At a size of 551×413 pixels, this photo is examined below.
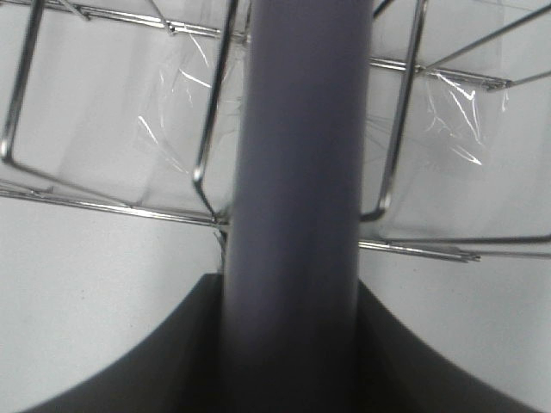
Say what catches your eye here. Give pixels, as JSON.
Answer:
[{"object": "wire rack", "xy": [199, 170]}]

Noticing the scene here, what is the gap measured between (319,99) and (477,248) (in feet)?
0.46

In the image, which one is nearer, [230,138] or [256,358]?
[256,358]

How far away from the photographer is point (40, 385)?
0.596 ft

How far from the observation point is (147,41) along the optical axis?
0.628 ft

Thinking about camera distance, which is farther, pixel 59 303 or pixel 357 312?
pixel 59 303

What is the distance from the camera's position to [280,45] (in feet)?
0.31

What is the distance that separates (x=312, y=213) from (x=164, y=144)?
0.12 metres

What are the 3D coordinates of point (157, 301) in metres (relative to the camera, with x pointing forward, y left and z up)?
(0.187, 0.051, -0.048)

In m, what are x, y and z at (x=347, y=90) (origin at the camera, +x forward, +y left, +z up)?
(0.094, -0.016, 0.022)

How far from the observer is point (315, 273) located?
0.288 ft

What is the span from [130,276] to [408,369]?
14.2cm

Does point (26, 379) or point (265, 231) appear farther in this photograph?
point (26, 379)

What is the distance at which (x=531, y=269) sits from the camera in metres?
0.20

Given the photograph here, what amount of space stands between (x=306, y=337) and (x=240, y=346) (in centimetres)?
1.4

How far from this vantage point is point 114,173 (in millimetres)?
188

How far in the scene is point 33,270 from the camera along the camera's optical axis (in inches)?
7.24

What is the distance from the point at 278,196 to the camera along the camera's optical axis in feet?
0.29
